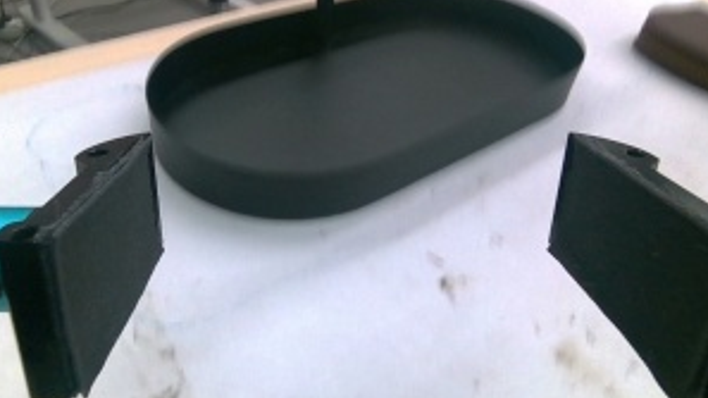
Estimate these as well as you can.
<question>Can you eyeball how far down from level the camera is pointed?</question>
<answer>43°</answer>
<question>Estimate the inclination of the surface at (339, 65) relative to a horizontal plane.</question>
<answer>1°</answer>
